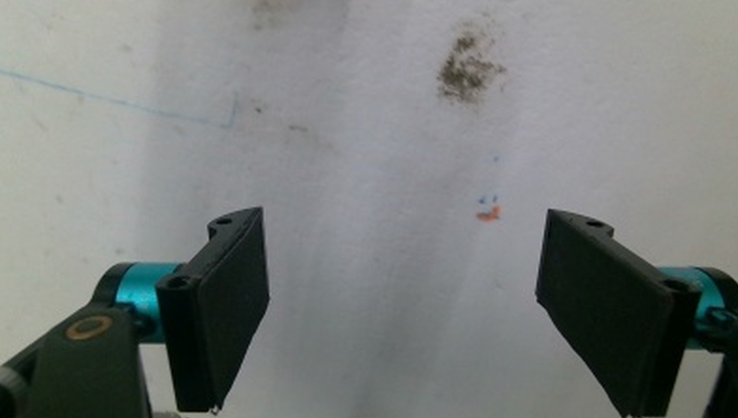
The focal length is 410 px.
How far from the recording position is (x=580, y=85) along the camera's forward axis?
149mm

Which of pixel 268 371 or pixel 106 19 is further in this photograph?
pixel 268 371

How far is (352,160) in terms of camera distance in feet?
0.52

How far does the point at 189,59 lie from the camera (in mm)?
151

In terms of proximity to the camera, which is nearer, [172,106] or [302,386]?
[172,106]

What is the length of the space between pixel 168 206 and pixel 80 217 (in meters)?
0.04

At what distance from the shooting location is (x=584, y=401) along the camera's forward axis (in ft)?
0.60

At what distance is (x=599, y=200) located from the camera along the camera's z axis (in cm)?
16.0

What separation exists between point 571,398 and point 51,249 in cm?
23.7

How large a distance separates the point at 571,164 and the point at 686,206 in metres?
0.05

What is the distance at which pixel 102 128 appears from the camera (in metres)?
0.16

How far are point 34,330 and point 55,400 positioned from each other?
176 mm

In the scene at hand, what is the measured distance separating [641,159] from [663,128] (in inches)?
0.51

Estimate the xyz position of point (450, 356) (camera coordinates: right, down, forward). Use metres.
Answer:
(0.036, 0.065, 0.179)

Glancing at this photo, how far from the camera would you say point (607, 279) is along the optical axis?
7.9 centimetres

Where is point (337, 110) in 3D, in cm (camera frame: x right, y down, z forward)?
(-1.2, -3.7, 15.3)

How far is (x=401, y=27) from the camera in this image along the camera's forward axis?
0.478 ft

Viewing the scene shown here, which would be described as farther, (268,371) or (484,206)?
(268,371)

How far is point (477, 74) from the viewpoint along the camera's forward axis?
14.9 centimetres

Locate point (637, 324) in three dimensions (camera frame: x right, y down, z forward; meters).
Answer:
(0.047, 0.020, 0.072)

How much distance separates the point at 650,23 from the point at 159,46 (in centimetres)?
17.6
